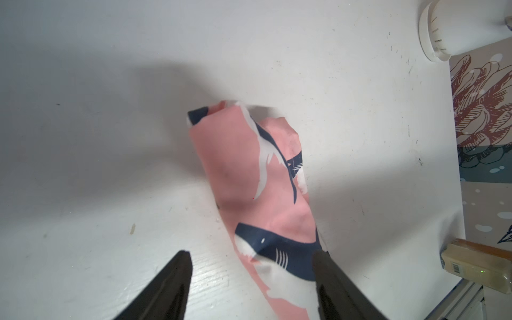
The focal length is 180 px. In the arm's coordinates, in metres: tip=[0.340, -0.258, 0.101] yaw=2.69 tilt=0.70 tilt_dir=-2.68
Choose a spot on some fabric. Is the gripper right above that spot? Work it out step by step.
Fabric: at (260, 160)
Going straight down, the gripper lands at: (212, 219)
Offset right in the picture: about 0.020 m
Offset up in the picture: about 0.051 m
Picture right, in the arm's axes = (cos(yaw), sin(yaw)) = (cos(2.69), sin(2.69)) = (-0.900, 0.436)
Picture up, in the arm's axes = (-sin(yaw), cos(yaw)) = (-0.436, -0.900)
Move = offset right * picture right + offset up * picture up = 0.020 * (-0.900, 0.436) + 0.051 * (-0.436, -0.900) = (-0.040, -0.037) m
Target = tip + move = (0.340, -0.258) + (-0.040, -0.037) = (0.300, -0.295) m
Length of the move = sqrt((-0.040)^2 + (-0.037)^2) = 0.054 m
Lined up (within 0.02 m)? 0.054 >= 0.02, so no
